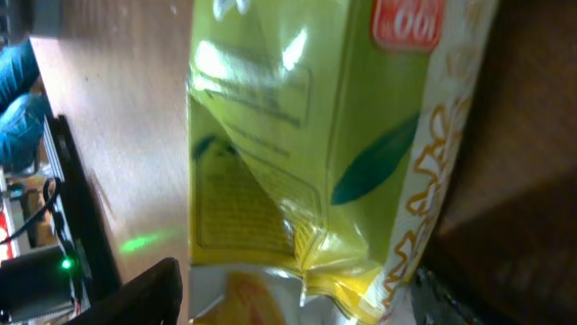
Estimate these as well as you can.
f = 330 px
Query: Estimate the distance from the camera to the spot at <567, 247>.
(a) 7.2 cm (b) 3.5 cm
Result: a
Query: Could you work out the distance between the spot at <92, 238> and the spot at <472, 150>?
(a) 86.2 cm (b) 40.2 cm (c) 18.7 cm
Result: b
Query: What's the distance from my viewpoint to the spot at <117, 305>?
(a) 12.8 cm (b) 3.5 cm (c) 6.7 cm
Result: c
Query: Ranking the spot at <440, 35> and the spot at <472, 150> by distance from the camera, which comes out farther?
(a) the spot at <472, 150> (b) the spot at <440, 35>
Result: a
